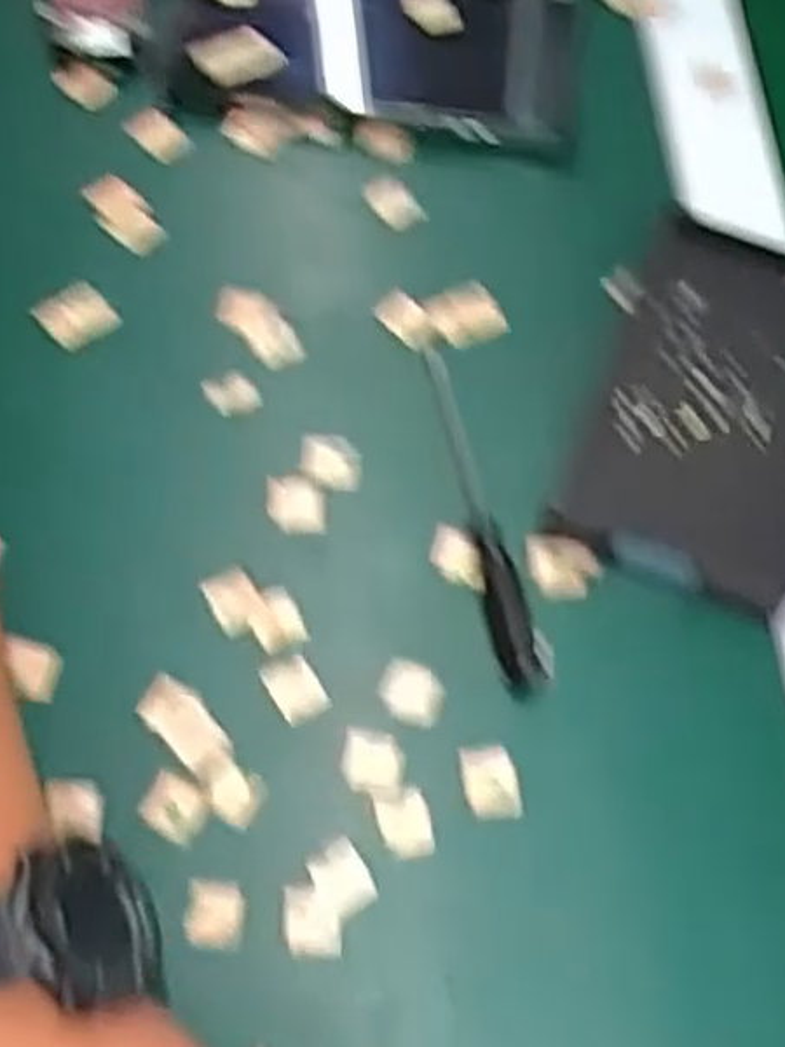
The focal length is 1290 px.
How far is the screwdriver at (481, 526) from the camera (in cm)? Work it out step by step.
Edges: (418, 350), (539, 691)
True size parallel to the image plane ~ 12.5 cm
Size in the image = sqrt((539 - 418)**2 + (691 - 350)**2) = 362 px
Distance = focal length * true size / size in the image = 1290 * 12.5 / 362 = 44.5 cm
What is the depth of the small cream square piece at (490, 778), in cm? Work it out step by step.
Edges: (491, 745), (491, 820)
True size parallel to the image plane ~ 2.4 cm
Size in the image = 820 - 745 = 75 px
Distance = focal length * true size / size in the image = 1290 * 2.4 / 75 = 41.3 cm
